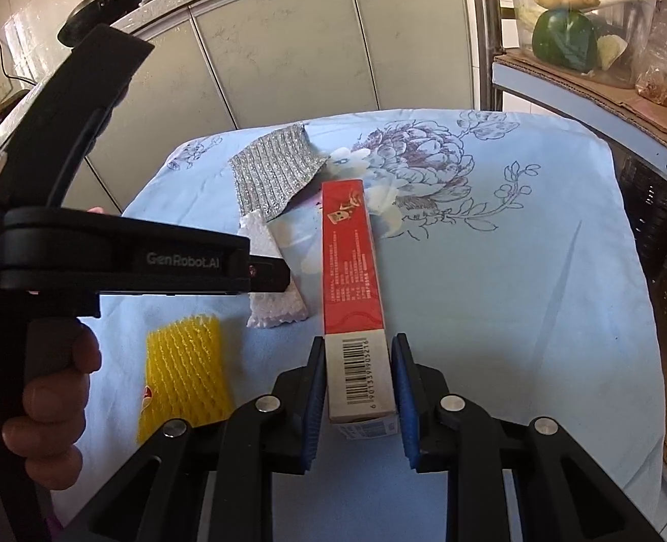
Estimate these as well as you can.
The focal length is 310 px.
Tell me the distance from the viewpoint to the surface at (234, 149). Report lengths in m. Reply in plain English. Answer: From where the picture was taken, the surface at (234, 149) is about 0.345 metres away.
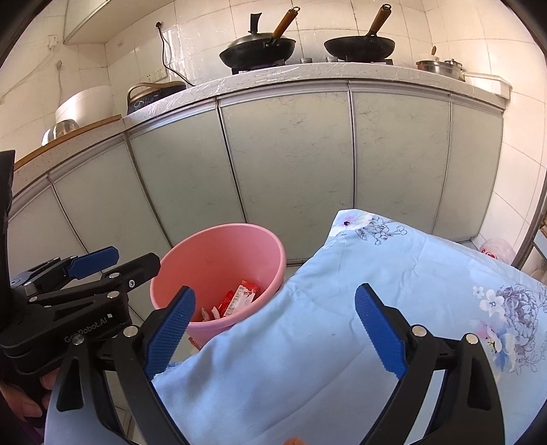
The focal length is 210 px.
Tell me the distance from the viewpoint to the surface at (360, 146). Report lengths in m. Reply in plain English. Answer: From where the picture was taken, the surface at (360, 146) is about 0.605 metres away.
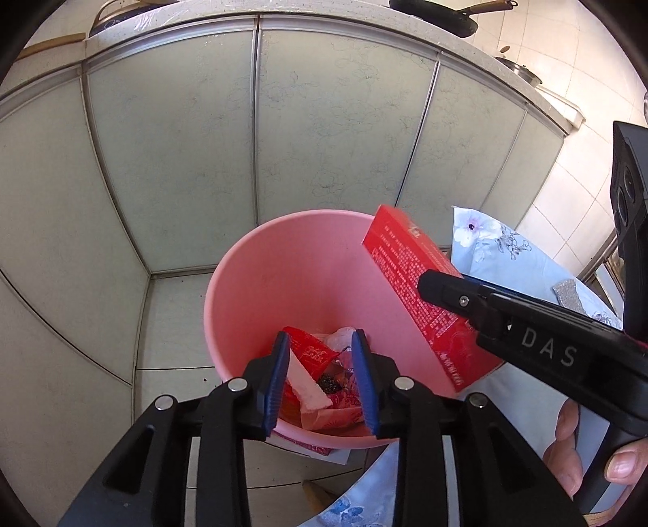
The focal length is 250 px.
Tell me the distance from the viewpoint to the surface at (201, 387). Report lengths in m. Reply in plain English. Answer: From where the picture was taken, the surface at (201, 387) is about 0.537 metres away.
